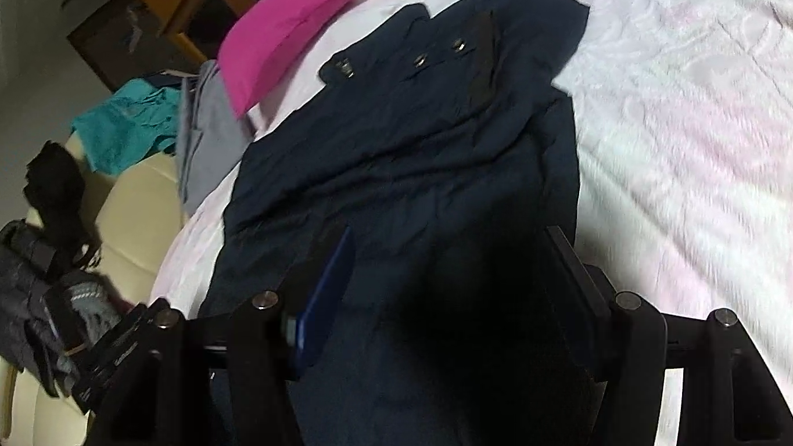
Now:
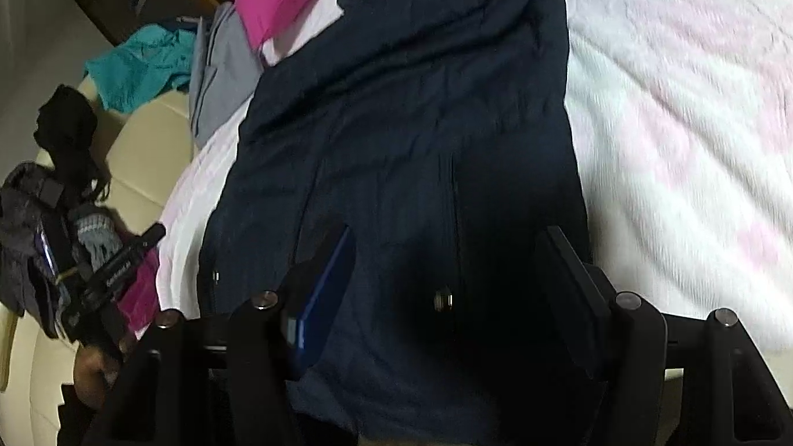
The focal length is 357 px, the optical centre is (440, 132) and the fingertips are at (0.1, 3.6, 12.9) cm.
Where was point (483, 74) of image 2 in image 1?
[479, 206]
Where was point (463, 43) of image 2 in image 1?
[454, 162]
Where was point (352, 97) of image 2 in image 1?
[335, 206]
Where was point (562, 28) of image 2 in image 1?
[570, 155]
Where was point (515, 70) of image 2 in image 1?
[516, 209]
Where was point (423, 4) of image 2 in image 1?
[406, 105]
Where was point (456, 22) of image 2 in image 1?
[446, 132]
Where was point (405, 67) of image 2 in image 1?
[390, 180]
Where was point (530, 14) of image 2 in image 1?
[531, 129]
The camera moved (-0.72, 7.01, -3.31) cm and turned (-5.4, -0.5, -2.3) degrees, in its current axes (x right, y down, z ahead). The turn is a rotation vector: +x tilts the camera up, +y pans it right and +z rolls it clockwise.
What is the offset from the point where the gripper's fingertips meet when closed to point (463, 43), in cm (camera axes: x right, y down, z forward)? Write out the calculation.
In image 1: (454, 162)
Lens distortion: small
Corrected for the turn = (454, 162) rotated by (5.4, 0.5, 2.3) degrees = (457, 129)
Shift in y = 129 - 43 = 86 px
Pixels from centre = 129 - 132 = -3 px
Depth = (focal length * move down - pixels from centre * move ahead) / shift = (357 * 7.01 - (-3) * (-3.31)) / 86 = (2502.57 - 9.93) / 86 = 2492.64 / 86 = 29.0 cm
Right of the camera ~ 1.9 cm
Down from the camera ~ -7.4 cm
Offset = (right, down, depth) - fingertips = (1.9, -7.4, 29.0) - (0.1, 3.6, 12.9) = (1.8, -11.0, 16.1) cm
Would closing now pinch that exact spot? no
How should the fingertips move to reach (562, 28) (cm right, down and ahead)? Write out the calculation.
In image 1: (570, 155)
Lens distortion: too large to triangulate
Estimated depth ~ 23.3 cm
Right of the camera ~ 8.5 cm
Down from the camera ~ -7.3 cm
Offset = (right, down, depth) - fingertips = (8.5, -7.3, 23.3) - (0.1, 3.6, 12.9) = (8.4, -10.9, 10.4) cm
Would closing now pinch that exact spot? no
